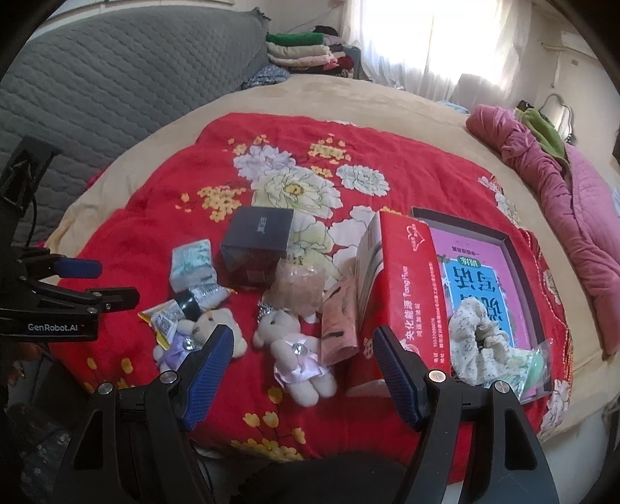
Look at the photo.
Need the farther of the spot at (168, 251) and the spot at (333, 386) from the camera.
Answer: spot at (168, 251)
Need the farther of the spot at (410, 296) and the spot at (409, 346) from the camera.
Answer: spot at (410, 296)
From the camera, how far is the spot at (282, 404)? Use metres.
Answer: 0.208
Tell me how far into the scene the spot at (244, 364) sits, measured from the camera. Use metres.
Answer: 0.225
